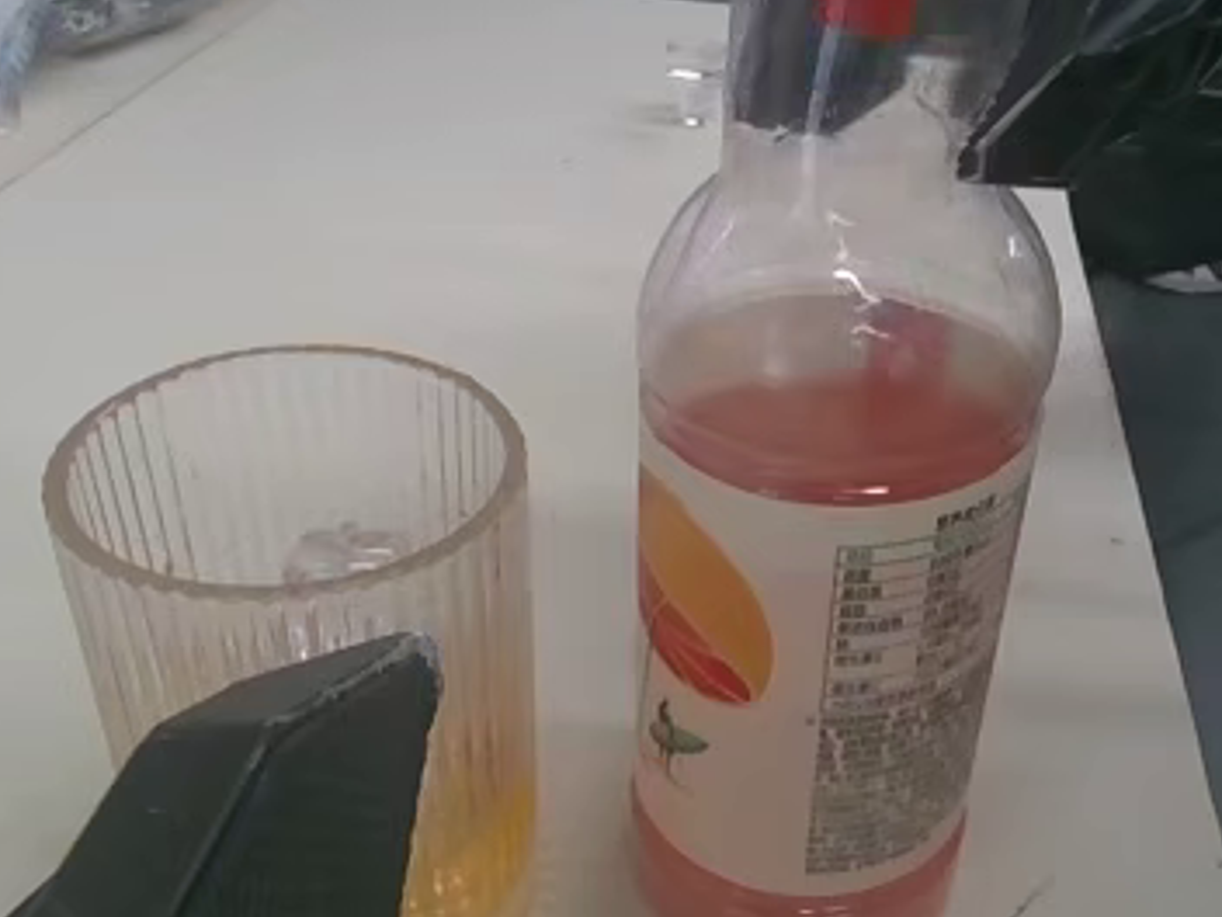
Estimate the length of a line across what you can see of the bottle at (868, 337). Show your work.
Actual size ≈ 5.9 cm
Endpoints: (639, 328), (1055, 345)
Size in pixels = √((1055 - 639)² + (345 - 328)²) = 416 px
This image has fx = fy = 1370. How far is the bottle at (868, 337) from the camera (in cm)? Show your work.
Distance = focal length · actual size / size in pixels = 1370 · 5.9 / 416 = 19.4 cm
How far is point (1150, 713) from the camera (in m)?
0.303
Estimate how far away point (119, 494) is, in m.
0.207
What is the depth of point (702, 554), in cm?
19.8
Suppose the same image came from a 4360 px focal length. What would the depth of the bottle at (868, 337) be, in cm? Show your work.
Distance = focal length · actual size / size in pixels = 4360 · 5.9 / 416 = 61.8 cm
